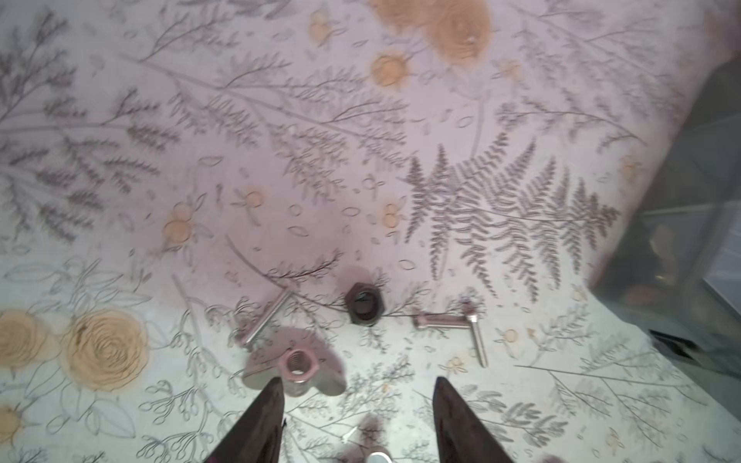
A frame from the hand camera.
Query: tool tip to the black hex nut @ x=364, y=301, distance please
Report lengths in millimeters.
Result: Looks like 56 millimeters.
